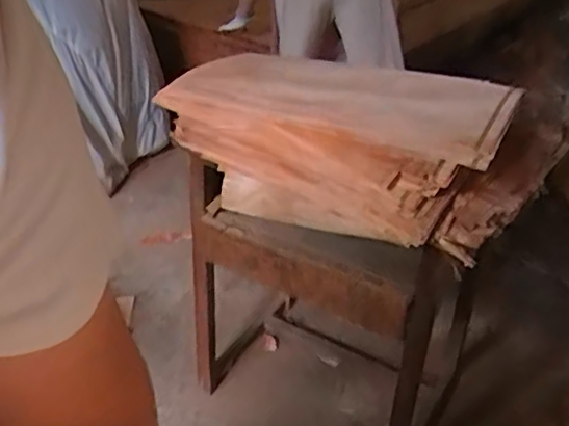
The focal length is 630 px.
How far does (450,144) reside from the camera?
1.04 m

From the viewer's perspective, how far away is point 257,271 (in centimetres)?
128.7

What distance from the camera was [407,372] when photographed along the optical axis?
47.19 inches

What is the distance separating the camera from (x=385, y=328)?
1.15m

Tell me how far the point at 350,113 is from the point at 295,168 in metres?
0.15

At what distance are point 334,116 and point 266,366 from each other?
0.90m

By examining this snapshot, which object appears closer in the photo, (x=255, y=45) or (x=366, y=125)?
(x=366, y=125)

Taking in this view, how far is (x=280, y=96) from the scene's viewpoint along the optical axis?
121.2 cm

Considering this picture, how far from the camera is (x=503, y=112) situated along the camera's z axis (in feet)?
3.75

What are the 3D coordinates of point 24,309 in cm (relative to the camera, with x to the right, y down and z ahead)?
(-10.7, 4.0, 26.0)

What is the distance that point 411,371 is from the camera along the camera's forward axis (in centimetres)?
119.5

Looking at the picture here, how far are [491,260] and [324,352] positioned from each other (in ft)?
1.72

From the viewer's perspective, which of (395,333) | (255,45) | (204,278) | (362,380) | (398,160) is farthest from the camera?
(255,45)

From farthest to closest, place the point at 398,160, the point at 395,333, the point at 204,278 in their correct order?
the point at 204,278
the point at 395,333
the point at 398,160

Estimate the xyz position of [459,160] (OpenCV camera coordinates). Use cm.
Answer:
(28.6, -8.6, 102.2)

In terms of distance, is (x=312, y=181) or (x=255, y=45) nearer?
(x=312, y=181)

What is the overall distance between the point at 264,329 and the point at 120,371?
1507 millimetres

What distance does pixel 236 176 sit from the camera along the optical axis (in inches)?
46.12

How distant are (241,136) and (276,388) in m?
0.86

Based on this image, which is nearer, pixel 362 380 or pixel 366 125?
pixel 366 125

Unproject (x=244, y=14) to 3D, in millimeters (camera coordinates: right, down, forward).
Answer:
(-172, -869, 2738)

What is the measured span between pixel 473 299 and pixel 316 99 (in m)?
0.72

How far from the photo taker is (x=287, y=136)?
1144 millimetres
